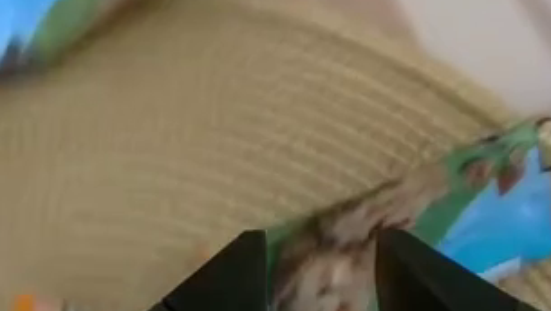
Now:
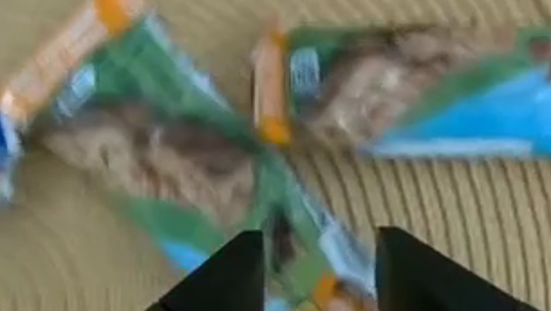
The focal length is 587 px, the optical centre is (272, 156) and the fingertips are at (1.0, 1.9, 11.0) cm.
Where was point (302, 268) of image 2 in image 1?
out of view
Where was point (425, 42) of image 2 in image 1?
[358, 218]
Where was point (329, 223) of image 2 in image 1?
out of view
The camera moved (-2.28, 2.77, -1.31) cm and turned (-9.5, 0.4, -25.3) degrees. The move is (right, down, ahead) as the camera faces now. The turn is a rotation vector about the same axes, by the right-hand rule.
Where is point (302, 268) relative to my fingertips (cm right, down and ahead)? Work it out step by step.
Same point in image 1: out of view, so can't triangulate
Estimated depth ~ 14.8 cm
Right of the camera = (x - centre x) * depth / focal length = (302 - 272) * 14.8 / 587 = 0.8 cm
Down from the camera = (y - centre y) * depth / focal length = (268 - 156) * 14.8 / 587 = 2.8 cm
From the fingertips = (right, down, depth) - fingertips = (0.8, 2.8, 14.8) - (1.0, 1.9, 11.0) = (-0.2, 0.9, 3.8) cm
Is that point where the fingertips would close? no
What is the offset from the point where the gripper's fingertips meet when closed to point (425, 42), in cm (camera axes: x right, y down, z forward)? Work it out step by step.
Same point in image 1: (358, 218)
Lens distortion: small
With the camera's turn undone = (358, 218) rotated by (9.5, -0.4, 25.3) degrees = (340, 153)
Shift in y = 153 - 42 = 111 px
Pixels from centre = 153 - 156 = -3 px
Depth = (focal length * move down - pixels from centre * move ahead) / shift = (587 * 2.77 - (-3) * (-1.31)) / 111 = (1625.99 - 3.93) / 111 = 1622.06 / 111 = 14.6 cm
Right of the camera = (x - centre x) * depth / focal length = (425 - 272) * 14.6 / 587 = 3.8 cm
Down from the camera = (y - centre y) * depth / focal length = (42 - 156) * 14.6 / 587 = -2.8 cm
From the fingertips = (right, down, depth) - fingertips = (3.8, -2.8, 14.6) - (1.0, 1.9, 11.0) = (2.8, -4.7, 3.6) cm
Is that point where the fingertips would close? no
